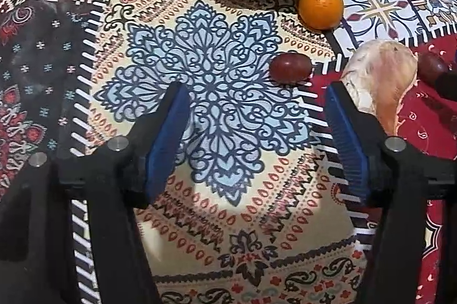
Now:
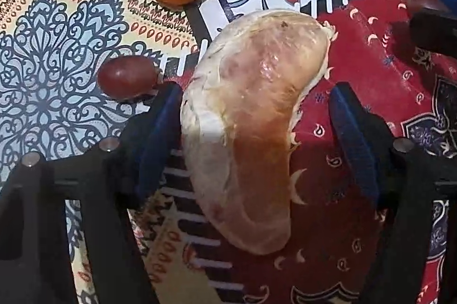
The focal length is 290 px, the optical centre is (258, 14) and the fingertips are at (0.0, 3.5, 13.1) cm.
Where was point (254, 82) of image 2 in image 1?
[382, 79]
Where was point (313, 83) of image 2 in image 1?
[409, 88]
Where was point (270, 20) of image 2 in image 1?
[389, 45]
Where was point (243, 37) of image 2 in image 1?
[376, 51]
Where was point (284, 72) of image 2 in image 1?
[396, 76]
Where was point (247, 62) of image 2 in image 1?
[378, 67]
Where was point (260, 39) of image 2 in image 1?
[384, 55]
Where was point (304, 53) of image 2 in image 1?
[406, 68]
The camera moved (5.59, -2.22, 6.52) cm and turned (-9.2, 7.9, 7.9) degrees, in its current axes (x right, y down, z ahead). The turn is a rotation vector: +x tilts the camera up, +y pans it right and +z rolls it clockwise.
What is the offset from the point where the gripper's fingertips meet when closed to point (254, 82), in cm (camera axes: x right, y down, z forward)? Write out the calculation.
In image 1: (382, 79)
Lens distortion: too large to triangulate
Estimated depth ≈ 10.8 cm
Right of the camera = (x - centre x) × depth / focal length = (254 - 258) × 10.8 / 290 = -0.1 cm
Down from the camera = (y - centre y) × depth / focal length = (82 - 14) × 10.8 / 290 = 2.5 cm
Offset = (right, down, depth) - fingertips = (-0.1, 2.5, 10.8) - (0.0, 3.5, 13.1) = (-0.1, -1.0, -2.3) cm
If I closed now, would that point be between the fingertips? maybe
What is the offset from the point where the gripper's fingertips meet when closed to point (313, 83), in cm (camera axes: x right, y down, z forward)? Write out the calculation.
In image 1: (409, 88)
Lens distortion: too large to triangulate
Estimated depth ≈ 12.2 cm
Right of the camera = (x - centre x) × depth / focal length = (313 - 258) × 12.2 / 290 = 2.3 cm
Down from the camera = (y - centre y) × depth / focal length = (83 - 14) × 12.2 / 290 = 2.9 cm
Offset = (right, down, depth) - fingertips = (2.3, 2.9, 12.2) - (0.0, 3.5, 13.1) = (2.3, -0.6, -0.9) cm
If I closed now, would that point be between the fingertips? maybe
